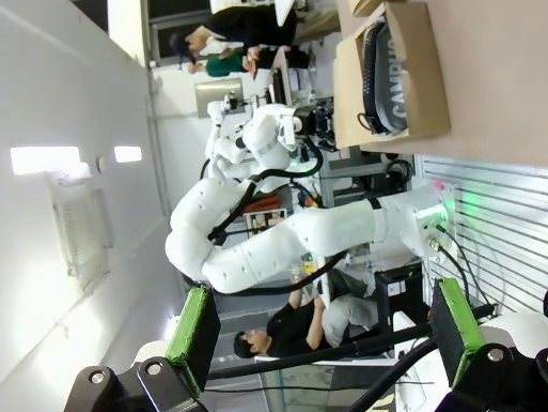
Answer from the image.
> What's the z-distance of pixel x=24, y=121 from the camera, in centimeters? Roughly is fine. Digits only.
234
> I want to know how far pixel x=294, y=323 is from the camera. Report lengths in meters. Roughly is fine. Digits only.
2.89
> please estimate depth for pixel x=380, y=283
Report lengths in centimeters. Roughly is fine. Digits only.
235
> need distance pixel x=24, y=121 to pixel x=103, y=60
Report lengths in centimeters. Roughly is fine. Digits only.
211
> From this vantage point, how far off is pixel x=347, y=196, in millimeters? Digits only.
2668
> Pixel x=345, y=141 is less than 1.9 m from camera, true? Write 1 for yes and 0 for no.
1
